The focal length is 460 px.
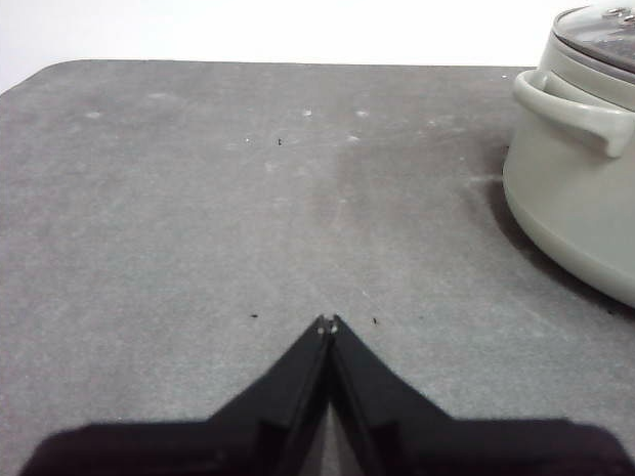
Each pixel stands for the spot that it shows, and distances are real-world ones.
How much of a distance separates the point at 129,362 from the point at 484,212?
27.8 cm

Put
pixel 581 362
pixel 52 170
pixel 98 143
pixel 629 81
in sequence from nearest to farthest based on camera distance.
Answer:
pixel 629 81 < pixel 581 362 < pixel 52 170 < pixel 98 143

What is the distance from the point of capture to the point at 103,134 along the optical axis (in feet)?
1.569

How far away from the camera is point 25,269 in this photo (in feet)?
1.012

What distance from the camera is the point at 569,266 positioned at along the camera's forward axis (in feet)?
0.947

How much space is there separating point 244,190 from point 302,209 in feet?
0.188

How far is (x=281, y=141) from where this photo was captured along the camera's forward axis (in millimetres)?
476

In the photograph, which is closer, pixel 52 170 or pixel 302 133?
pixel 52 170

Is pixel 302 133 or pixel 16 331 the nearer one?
pixel 16 331

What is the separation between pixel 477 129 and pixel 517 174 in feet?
0.674

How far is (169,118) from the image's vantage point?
1.696 ft

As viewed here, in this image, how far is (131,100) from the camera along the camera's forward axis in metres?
0.560

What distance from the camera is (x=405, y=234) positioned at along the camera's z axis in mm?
348

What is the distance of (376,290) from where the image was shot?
298 millimetres

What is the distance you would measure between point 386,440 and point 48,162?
45.4cm

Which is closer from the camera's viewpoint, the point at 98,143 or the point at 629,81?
the point at 629,81

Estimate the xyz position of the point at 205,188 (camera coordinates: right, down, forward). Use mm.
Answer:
(-95, -42, 396)

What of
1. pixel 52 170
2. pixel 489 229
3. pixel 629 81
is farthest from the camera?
pixel 52 170

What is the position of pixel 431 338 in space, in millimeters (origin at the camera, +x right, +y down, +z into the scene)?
(66, 58, 266)

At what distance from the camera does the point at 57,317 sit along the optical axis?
27.5 centimetres

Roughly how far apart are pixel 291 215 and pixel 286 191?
0.120 feet

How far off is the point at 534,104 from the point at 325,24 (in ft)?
1.647

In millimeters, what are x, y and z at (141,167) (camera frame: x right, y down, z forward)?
(-158, -64, 424)
